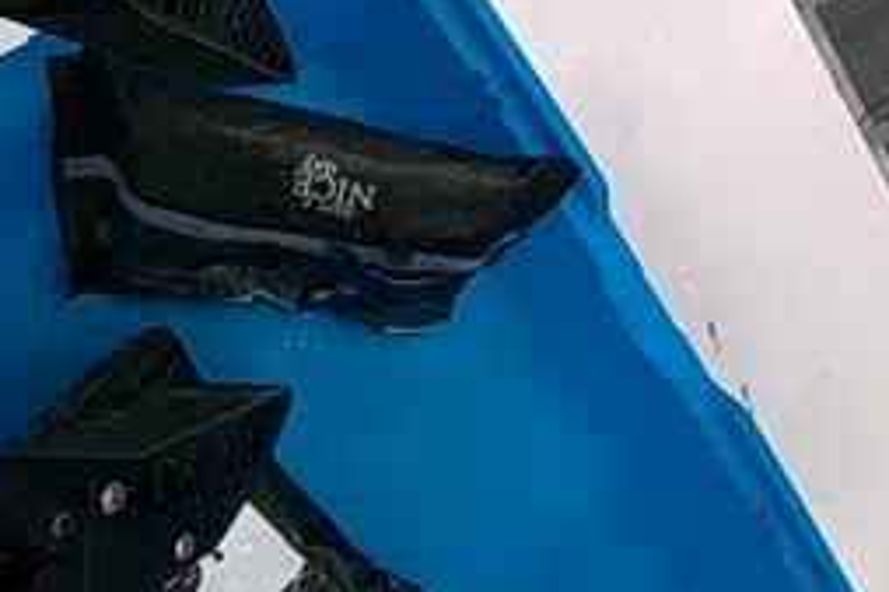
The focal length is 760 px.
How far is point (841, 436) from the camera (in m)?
0.38
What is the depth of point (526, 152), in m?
0.24
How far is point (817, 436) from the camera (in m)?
0.38
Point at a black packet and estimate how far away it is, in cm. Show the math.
Position in the image: (239, 197)
Edge pixels: (52, 166), (489, 263)
Size in the image = √((489 - 52)² + (263 - 166)²) = 448 px
Real size ≈ 12.1 cm
Depth = focal length · real size / size in the image = 760 · 12.1 / 448 = 20.5 cm
